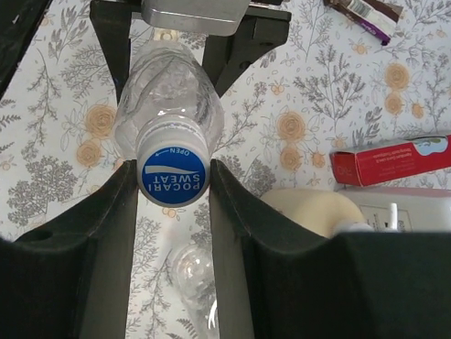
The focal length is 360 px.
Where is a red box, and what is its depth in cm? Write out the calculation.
Pixel: (365, 165)
Endpoints: (399, 140), (405, 176)
Size in the image = sqrt((405 - 399)^2 + (176 - 140)^2) = 36 px
Real size ≈ 4.4 cm
Distance from the camera = focal length * real size / size in the image = 360 * 4.4 / 36 = 44.0 cm
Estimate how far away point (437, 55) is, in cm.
52.1
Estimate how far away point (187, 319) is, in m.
0.409
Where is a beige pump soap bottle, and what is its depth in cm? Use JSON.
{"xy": [327, 213], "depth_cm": 32.4}
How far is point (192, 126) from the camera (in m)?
0.145
